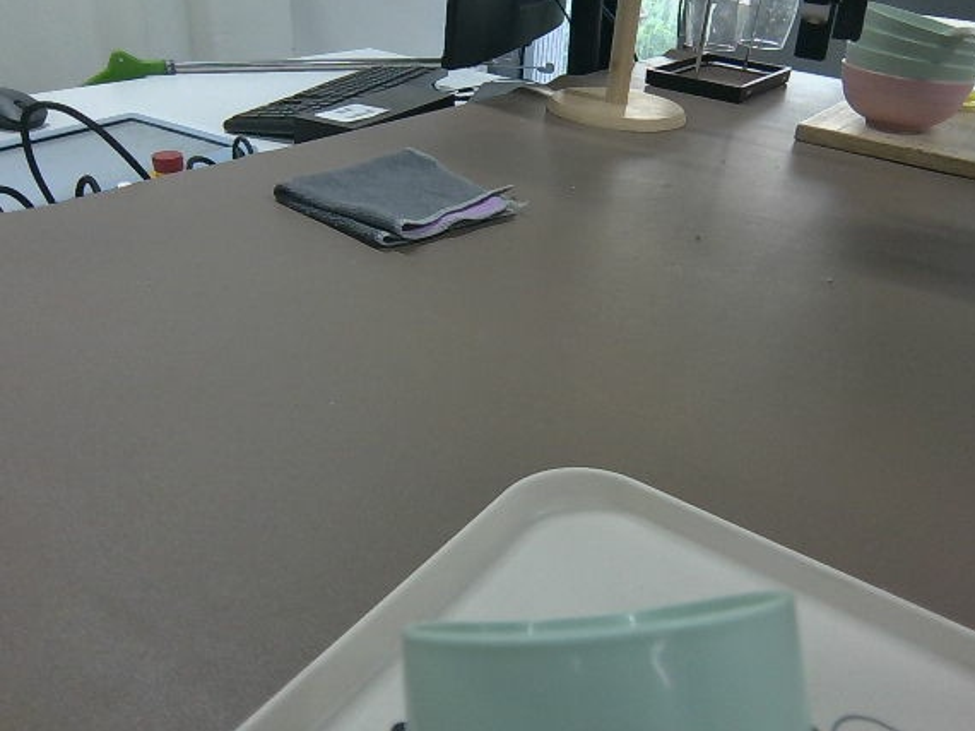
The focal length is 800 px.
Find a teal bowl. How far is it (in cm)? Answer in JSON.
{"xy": [652, 689], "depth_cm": 21.0}
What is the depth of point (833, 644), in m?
0.243
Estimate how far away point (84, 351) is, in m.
0.358
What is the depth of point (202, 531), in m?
0.266
